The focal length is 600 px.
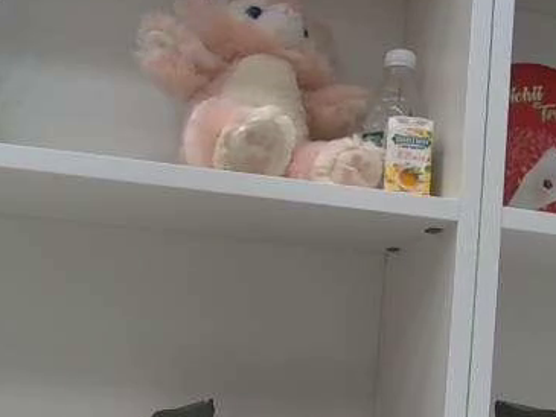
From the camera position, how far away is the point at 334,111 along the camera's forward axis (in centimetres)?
61.0

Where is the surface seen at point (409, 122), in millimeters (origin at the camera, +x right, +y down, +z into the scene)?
(114, -74, 520)

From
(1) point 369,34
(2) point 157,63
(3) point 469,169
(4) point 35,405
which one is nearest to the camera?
(3) point 469,169

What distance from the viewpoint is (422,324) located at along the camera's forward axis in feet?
1.707

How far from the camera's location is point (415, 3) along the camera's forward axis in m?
0.705

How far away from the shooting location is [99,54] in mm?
709

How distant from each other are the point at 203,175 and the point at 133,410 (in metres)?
0.320

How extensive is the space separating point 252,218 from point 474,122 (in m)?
0.208

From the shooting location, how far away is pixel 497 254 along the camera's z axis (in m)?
0.462

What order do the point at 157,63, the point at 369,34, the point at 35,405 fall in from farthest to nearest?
the point at 369,34, the point at 35,405, the point at 157,63

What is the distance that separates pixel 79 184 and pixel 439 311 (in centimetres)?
30.5

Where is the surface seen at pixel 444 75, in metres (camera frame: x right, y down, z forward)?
(0.154, -0.123, 0.558)

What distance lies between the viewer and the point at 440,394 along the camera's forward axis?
0.447 meters

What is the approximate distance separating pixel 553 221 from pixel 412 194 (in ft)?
0.387

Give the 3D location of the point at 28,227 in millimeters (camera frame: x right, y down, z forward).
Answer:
(-270, 23, 667)

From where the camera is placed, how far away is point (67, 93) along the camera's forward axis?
2.293 feet

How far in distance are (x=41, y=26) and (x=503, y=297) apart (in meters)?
0.617

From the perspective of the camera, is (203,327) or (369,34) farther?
(369,34)

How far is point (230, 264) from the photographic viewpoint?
0.674 m

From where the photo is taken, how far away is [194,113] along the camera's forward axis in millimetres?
519

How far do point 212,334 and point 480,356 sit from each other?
0.316m

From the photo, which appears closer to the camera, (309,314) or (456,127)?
(456,127)

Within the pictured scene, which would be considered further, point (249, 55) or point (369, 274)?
point (369, 274)
